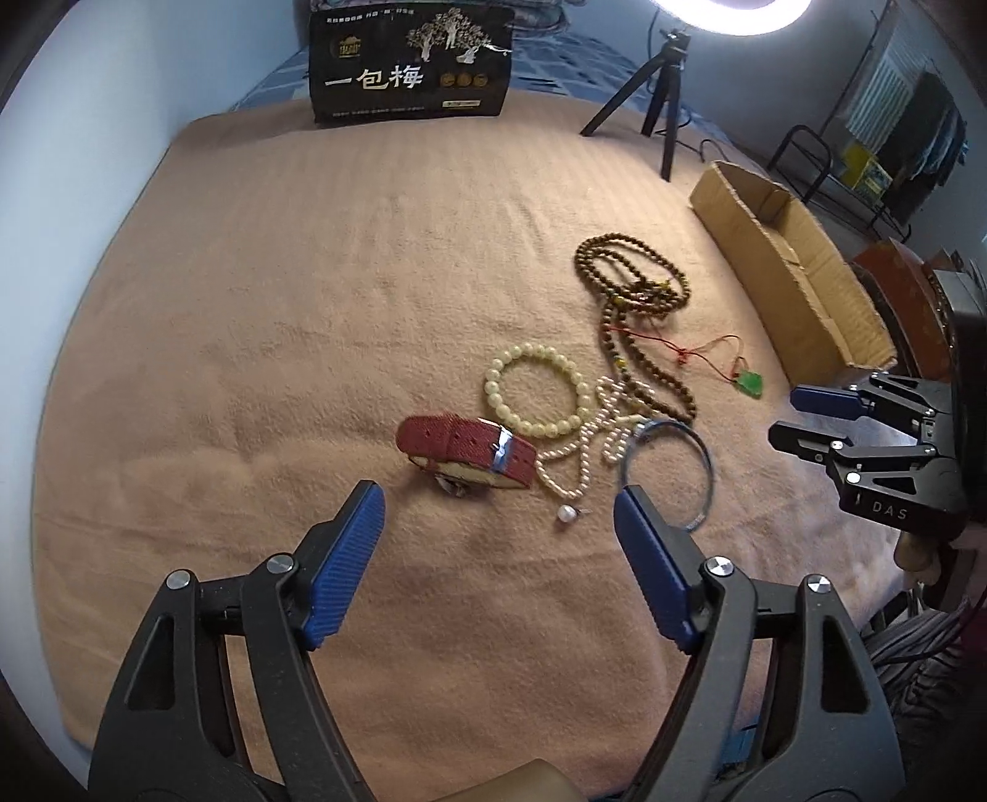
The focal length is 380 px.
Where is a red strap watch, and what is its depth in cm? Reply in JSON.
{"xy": [464, 449], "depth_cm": 14.7}
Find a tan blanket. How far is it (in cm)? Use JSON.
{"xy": [296, 288], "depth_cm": 22.9}
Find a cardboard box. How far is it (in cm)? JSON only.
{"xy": [800, 318], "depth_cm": 23.2}
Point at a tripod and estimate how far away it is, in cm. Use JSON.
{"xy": [670, 95], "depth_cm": 31.6}
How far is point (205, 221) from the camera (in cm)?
24.7
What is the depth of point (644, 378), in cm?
23.5
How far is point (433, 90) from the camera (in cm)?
33.6
